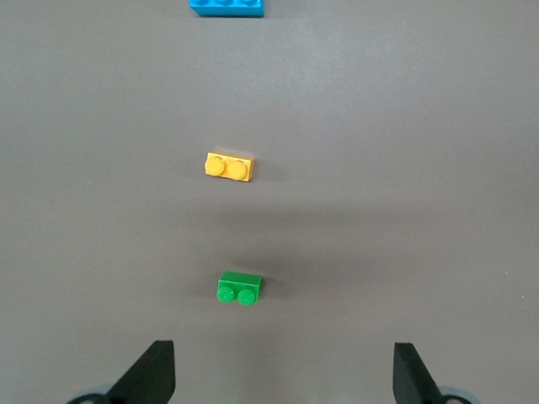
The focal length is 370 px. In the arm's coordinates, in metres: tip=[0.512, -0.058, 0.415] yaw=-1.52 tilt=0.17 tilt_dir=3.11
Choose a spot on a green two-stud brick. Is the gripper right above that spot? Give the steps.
Green two-stud brick: pixel (236, 286)
Going straight down, the gripper lands at: (306, 180)
Gap right in the picture ≈ -0.109 m
Gap up in the picture ≈ -0.156 m
Picture right, in the arm's axes = (cos(yaw), sin(yaw)) = (cos(-1.52), sin(-1.52)) = (0.051, -0.999)
Picture up, in the arm's axes = (-sin(yaw), cos(yaw)) = (0.999, 0.051)
Move = gap right × picture right + gap up × picture up = -0.109 × (0.051, -0.999) + (-0.156) × (0.999, 0.051) = (-0.161, 0.101) m
Goal = tip + move = (0.512, -0.058) + (-0.161, 0.101) = (0.351, 0.043) m
Distance to move = √((-0.161)² + 0.101²) = 0.190 m
Lined up (within 0.02 m)? 0.190 ≥ 0.02, so no
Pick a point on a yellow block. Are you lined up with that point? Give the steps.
Yellow block: pixel (222, 165)
Going straight down, the gripper lands at: (306, 180)
Gap right in the picture ≈ -0.118 m
Gap up in the picture ≈ 0.032 m
Picture right, in the arm's axes = (cos(yaw), sin(yaw)) = (cos(-1.52), sin(-1.52)) = (0.051, -0.999)
Picture up, in the arm's axes = (-sin(yaw), cos(yaw)) = (0.999, 0.051)
Move = gap right × picture right + gap up × picture up = -0.118 × (0.051, -0.999) + 0.032 × (0.999, 0.051) = (0.026, 0.120) m
Goal = tip + move = (0.512, -0.058) + (0.026, 0.120) = (0.538, 0.062) m
Distance to move = √(0.026² + 0.120²) = 0.123 m
Lined up (within 0.02 m)? 0.123 ≥ 0.02, so no
